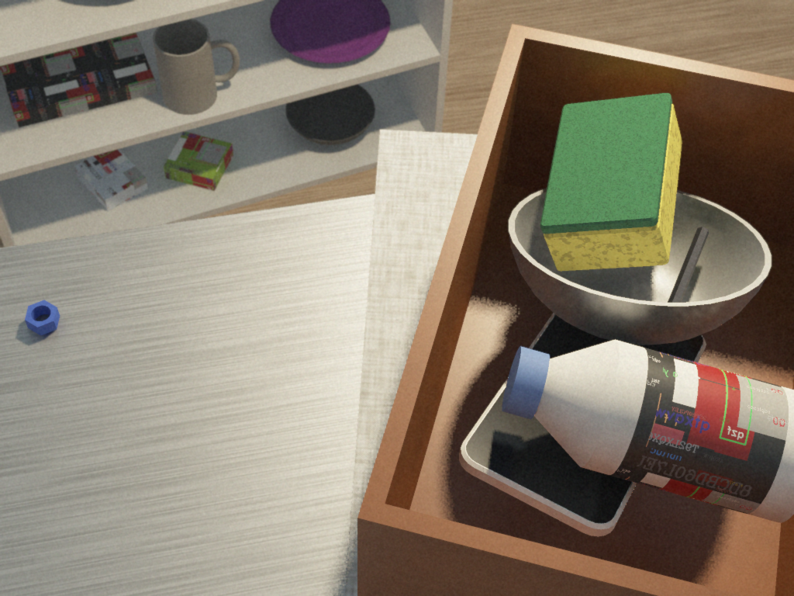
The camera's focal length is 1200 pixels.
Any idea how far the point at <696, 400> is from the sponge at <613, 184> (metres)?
0.13 m
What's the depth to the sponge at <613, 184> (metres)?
0.59 m
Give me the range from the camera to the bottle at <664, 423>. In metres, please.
0.51 m
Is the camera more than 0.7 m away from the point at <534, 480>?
no
